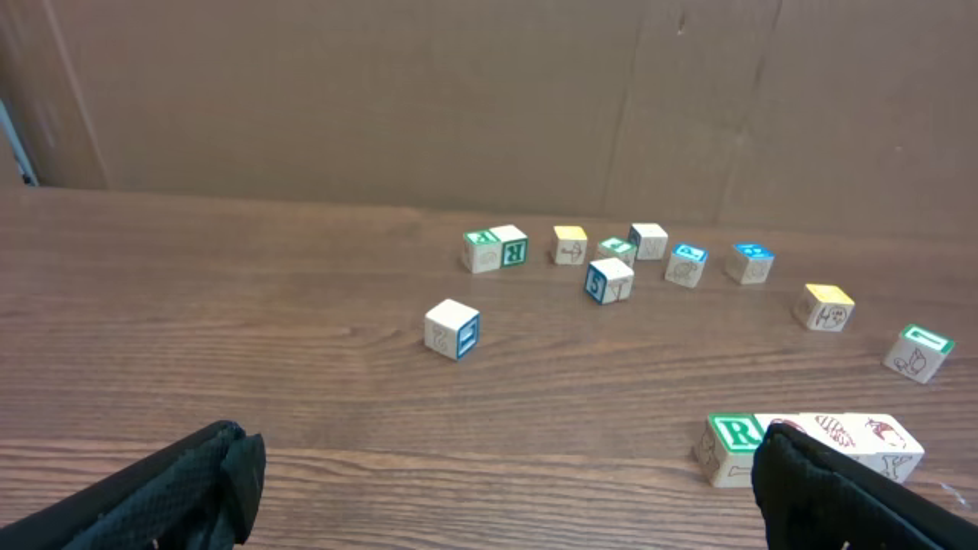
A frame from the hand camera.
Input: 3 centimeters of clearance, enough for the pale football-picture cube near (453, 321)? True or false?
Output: false
